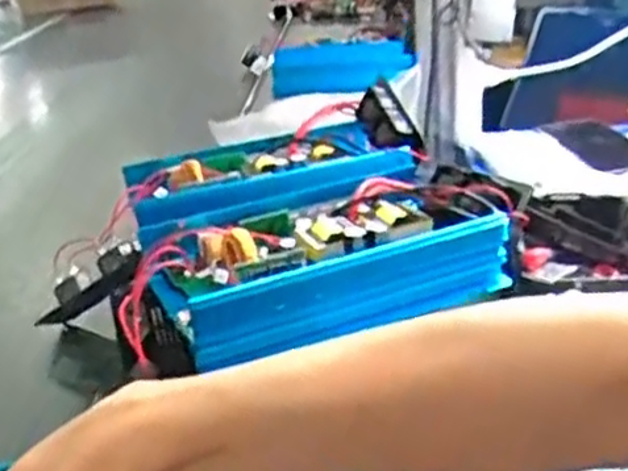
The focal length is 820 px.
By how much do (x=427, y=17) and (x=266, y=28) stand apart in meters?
1.930

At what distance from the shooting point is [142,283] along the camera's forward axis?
2.151 ft

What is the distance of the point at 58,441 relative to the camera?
288 millimetres

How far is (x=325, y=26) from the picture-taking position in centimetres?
197.0

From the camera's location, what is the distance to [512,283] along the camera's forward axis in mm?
674

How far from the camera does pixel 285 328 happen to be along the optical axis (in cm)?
60.2

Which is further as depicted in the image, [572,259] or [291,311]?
[572,259]

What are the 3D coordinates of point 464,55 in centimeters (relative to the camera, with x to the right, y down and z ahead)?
(15.7, -18.9, 87.1)

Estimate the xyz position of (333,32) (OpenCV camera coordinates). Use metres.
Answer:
(0.046, -0.475, 1.928)

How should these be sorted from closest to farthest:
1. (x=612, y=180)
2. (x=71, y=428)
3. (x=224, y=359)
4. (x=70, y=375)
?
1. (x=71, y=428)
2. (x=224, y=359)
3. (x=70, y=375)
4. (x=612, y=180)

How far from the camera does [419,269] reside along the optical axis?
2.060ft

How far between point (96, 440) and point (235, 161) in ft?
1.897

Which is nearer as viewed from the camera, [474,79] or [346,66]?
[474,79]

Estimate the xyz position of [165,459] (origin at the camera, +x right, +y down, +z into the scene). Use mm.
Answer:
(-52, 78, 285)

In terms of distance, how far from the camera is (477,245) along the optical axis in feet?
2.120

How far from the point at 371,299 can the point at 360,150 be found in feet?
0.736

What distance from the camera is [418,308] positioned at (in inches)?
25.58

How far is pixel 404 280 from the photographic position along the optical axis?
2.055 feet

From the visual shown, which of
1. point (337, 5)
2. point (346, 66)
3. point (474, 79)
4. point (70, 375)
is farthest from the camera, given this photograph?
point (337, 5)

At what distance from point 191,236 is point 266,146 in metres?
0.216

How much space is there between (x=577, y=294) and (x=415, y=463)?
401 mm

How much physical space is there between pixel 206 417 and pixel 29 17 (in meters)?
2.425
